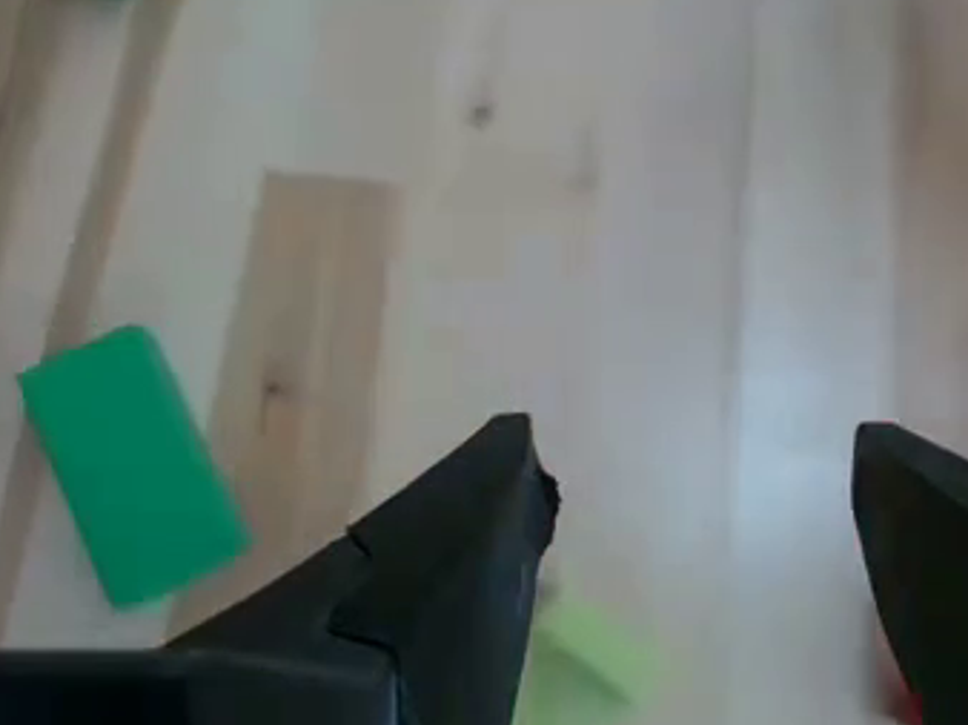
Seen from the camera, would moving rightward make the gripper's sideways miss of the green block at (x=147, y=491) worse?
yes

Which side of centre, left or right, is the only one the green block at (x=147, y=491) is absent from?
right

